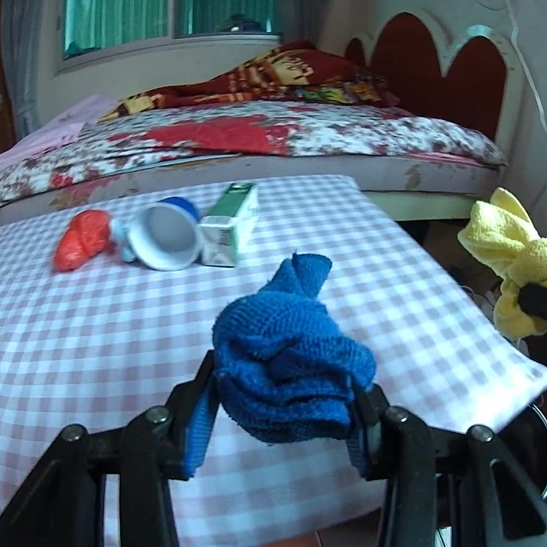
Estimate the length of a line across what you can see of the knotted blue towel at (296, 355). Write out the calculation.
Actual span ≈ 4.4 cm
Endpoints: (218, 391), (343, 335)
Span in the image = √((343 - 218)² + (391 - 335)²) = 137 px
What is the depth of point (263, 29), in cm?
149.9
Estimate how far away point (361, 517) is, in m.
0.150
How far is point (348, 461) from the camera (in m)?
0.169
